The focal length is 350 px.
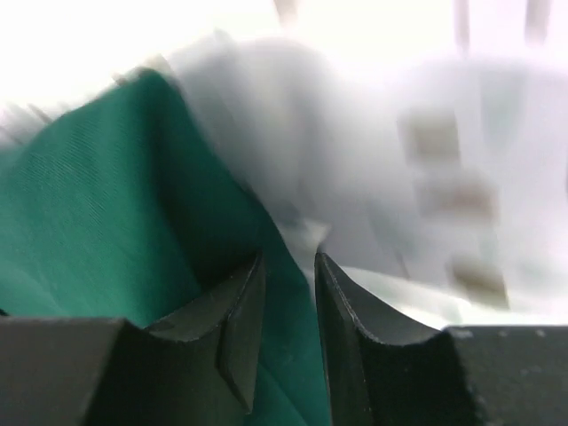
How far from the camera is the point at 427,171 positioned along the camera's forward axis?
95 mm

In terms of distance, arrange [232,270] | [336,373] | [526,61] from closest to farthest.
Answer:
[526,61], [336,373], [232,270]

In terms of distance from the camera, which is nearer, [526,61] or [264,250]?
[526,61]

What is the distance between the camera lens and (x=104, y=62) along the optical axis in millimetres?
125

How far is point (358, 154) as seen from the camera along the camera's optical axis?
101 millimetres

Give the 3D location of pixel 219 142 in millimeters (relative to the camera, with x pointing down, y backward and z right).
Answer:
(-28, -126, -26)

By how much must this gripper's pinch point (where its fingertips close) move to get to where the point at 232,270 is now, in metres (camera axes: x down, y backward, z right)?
(0.003, 0.010, -0.022)

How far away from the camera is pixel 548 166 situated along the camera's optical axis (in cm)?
7.8

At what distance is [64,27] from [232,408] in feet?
0.45

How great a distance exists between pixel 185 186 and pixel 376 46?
0.08 m

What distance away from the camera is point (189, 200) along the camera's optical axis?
129 millimetres

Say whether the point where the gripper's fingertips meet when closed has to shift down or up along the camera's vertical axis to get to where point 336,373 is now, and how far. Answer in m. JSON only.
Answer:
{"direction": "down", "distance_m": 0.021}

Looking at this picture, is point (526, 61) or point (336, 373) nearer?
point (526, 61)

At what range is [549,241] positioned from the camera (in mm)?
92

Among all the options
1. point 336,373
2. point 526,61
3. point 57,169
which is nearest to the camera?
point 526,61

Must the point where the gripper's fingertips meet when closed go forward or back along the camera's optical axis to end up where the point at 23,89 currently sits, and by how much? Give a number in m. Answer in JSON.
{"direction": "forward", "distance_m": 0.020}

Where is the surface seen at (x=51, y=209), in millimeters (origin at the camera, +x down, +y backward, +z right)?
(-3, -122, -85)

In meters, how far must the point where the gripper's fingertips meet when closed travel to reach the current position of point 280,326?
0.03

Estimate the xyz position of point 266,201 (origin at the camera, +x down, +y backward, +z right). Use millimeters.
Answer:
(-7, -139, -10)

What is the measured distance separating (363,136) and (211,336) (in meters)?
0.07

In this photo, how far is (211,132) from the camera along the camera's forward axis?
124 millimetres

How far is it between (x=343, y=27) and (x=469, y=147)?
41mm

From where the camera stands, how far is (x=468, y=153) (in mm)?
85

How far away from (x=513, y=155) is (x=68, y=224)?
13.6 cm

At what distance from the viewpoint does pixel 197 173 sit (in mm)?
128

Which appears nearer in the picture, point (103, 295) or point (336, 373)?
point (336, 373)
